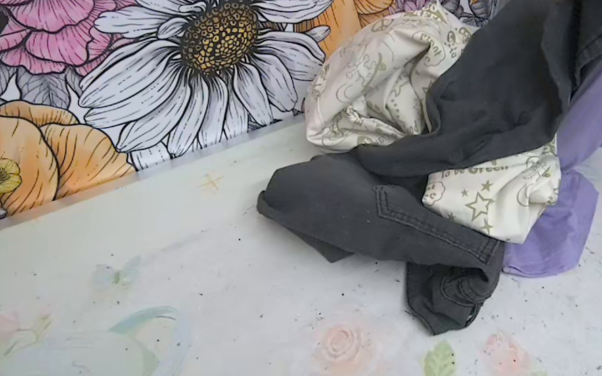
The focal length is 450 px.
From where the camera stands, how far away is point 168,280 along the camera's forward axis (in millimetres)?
500

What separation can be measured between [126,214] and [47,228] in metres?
0.08

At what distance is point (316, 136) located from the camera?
536 mm

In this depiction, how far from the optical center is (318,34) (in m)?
0.68

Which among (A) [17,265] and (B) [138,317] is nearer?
(B) [138,317]

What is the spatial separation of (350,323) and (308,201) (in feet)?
0.39

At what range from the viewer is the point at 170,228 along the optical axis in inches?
21.85

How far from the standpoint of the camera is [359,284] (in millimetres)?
472

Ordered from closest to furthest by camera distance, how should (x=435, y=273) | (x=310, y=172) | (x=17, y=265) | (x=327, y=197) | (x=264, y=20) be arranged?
(x=435, y=273)
(x=327, y=197)
(x=310, y=172)
(x=17, y=265)
(x=264, y=20)

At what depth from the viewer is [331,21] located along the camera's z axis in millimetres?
675

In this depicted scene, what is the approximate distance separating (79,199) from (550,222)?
1.834 feet

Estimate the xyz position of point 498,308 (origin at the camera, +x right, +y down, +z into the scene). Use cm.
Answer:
(19.8, 11.4, 43.1)

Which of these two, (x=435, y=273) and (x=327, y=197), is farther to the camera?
(x=327, y=197)

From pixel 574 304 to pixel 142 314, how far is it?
0.42 metres

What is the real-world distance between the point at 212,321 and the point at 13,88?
310mm

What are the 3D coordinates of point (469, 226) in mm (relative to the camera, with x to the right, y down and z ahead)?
(161, 34, 412)

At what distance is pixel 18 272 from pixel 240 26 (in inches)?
13.70

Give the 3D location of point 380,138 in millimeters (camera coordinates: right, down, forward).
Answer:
(95, -55, 528)

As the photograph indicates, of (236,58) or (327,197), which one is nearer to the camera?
(327,197)

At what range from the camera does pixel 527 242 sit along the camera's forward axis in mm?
473

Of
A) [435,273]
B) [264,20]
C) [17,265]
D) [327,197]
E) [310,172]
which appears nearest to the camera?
[435,273]

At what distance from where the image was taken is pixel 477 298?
386 mm

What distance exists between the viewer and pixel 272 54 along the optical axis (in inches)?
25.99
